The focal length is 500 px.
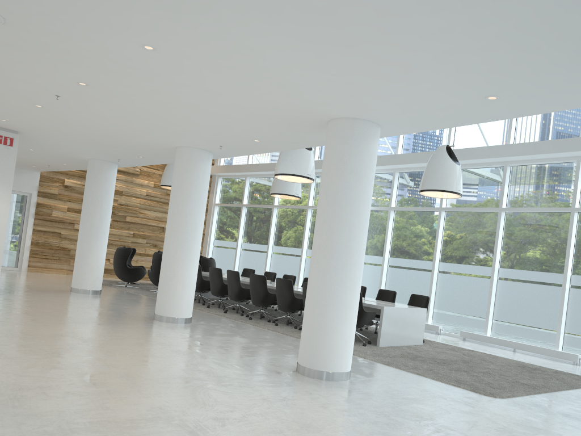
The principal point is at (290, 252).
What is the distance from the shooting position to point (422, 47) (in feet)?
12.8

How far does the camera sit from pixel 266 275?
14190mm

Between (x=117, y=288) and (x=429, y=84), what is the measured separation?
11250 mm

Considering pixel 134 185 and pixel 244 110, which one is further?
pixel 134 185

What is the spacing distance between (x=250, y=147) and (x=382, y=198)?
23.2 feet

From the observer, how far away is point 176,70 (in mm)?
5095

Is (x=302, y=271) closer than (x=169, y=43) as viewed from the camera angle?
No

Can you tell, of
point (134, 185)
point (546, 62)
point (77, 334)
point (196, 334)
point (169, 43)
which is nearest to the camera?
point (546, 62)

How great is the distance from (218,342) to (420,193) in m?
5.51

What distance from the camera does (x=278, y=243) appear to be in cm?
1730

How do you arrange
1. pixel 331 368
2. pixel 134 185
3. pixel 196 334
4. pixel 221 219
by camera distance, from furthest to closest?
pixel 221 219 → pixel 134 185 → pixel 196 334 → pixel 331 368

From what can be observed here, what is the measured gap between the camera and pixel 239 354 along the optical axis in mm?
6768

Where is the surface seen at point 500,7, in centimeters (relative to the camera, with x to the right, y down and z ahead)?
(134, -157, 321)

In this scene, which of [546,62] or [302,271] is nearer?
[546,62]

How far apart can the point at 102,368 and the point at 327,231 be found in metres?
2.88

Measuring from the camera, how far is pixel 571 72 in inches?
158

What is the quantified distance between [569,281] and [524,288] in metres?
0.96

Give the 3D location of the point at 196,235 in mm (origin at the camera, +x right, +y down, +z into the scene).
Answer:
(-1667, -302, 8935)

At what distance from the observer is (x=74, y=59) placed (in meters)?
5.17

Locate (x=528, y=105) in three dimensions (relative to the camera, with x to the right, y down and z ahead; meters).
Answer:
(2.29, -1.42, 4.85)

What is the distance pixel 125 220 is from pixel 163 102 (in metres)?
11.8

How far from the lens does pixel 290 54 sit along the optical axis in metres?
4.35

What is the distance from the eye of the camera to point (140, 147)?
9450 millimetres
